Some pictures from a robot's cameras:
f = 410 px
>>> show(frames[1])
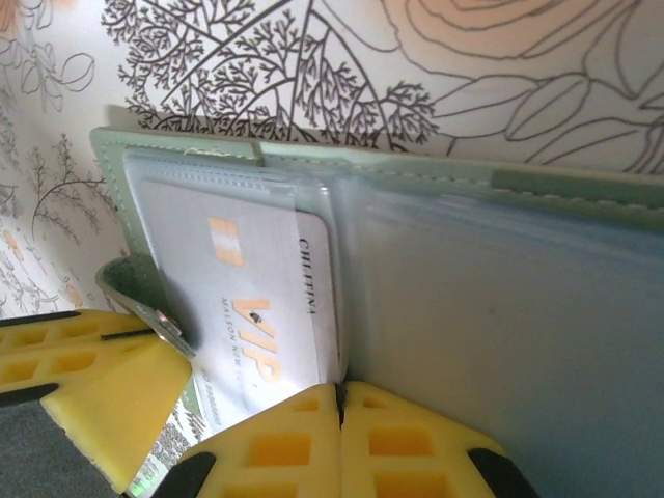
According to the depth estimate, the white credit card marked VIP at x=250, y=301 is 96 mm from the camera.
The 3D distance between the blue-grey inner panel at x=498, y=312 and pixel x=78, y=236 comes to 156 mm.
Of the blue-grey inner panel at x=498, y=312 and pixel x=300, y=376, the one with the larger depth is pixel x=300, y=376.
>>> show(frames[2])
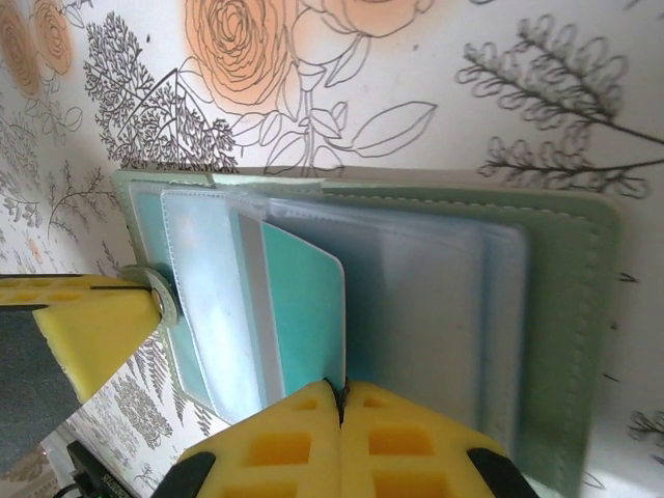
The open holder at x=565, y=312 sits 72 mm from the camera.
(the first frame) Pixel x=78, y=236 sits 155 mm from the camera.
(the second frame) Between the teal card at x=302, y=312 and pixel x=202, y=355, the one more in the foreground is the teal card at x=302, y=312.
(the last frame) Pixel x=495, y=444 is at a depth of 64 mm.
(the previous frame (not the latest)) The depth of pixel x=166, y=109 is 94 mm.
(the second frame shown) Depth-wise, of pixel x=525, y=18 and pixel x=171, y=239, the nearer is pixel x=525, y=18.
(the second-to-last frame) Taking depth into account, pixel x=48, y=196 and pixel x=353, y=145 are 144 mm apart.
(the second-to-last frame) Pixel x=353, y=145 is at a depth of 69 mm.
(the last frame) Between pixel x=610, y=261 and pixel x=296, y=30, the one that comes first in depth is pixel x=610, y=261.
